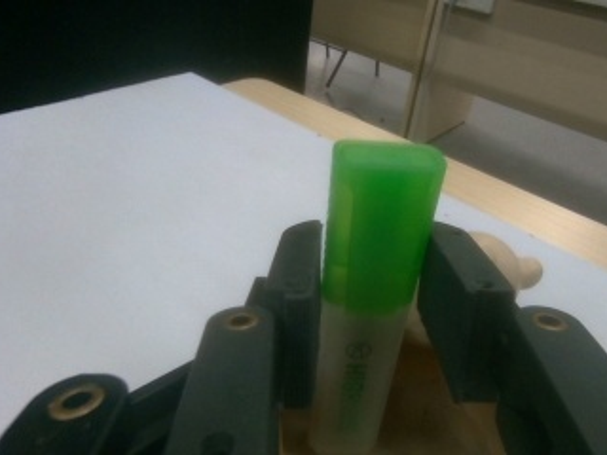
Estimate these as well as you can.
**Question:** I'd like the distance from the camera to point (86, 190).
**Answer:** Somewhere near 28.8 cm.

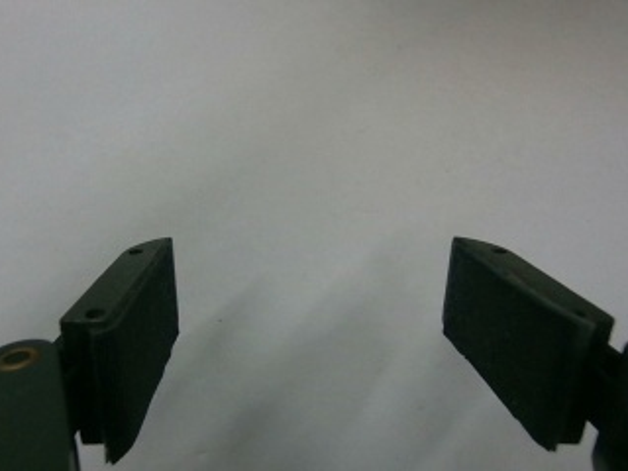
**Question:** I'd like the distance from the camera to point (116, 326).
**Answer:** Somewhere near 6.4 cm.

